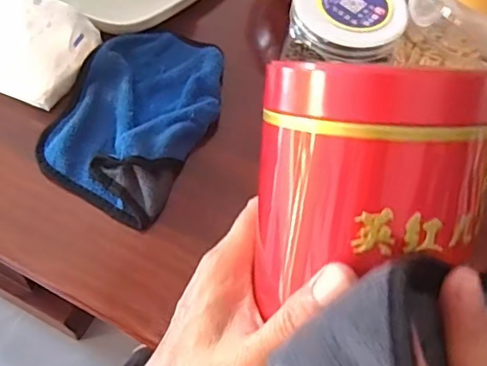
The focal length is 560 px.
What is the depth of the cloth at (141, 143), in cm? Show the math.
Endpoints: (212, 45), (108, 216)
Real size ≈ 16.1 cm
Apparent size = √((212 − 108)² + (216 − 45)²) = 200 px
Distance = focal length × real size ÷ apparent size = 560 × 16.1 ÷ 200 = 45.1 cm
